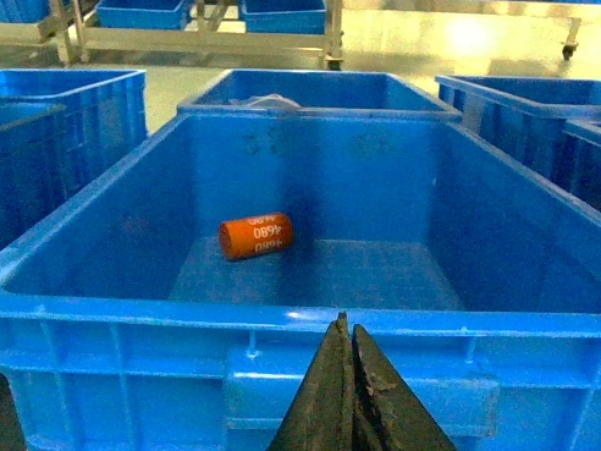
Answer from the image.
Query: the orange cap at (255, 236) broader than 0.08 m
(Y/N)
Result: N
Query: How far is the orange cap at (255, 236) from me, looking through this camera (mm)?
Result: I'd say 568 mm.
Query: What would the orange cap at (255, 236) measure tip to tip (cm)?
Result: 8.5 cm end to end.
